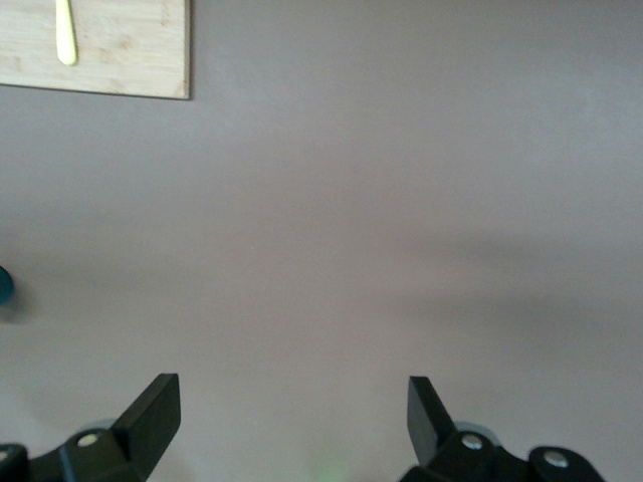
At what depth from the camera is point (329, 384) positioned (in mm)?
617

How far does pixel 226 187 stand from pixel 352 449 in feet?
1.542

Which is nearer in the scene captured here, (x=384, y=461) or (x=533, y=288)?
(x=533, y=288)

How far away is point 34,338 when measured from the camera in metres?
0.648

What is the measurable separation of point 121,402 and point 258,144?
50.1cm

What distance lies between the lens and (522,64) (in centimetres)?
48.8

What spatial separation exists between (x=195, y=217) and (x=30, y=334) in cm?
36.6

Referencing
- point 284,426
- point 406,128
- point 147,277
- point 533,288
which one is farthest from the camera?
point 284,426

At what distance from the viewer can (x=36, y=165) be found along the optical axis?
577 mm

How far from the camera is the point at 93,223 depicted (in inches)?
23.25

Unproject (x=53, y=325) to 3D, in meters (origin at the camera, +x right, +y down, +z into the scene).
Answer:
(-0.449, 0.138, 0.639)

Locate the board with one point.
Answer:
(121, 50)

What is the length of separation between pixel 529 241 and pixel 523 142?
13.6cm

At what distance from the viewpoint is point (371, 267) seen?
0.567 m

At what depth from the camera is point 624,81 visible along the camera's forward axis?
0.482 metres

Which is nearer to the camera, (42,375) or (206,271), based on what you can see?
(206,271)

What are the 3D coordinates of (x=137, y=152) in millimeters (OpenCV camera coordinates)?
(-270, -131, 559)

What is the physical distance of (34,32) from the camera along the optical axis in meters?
0.529
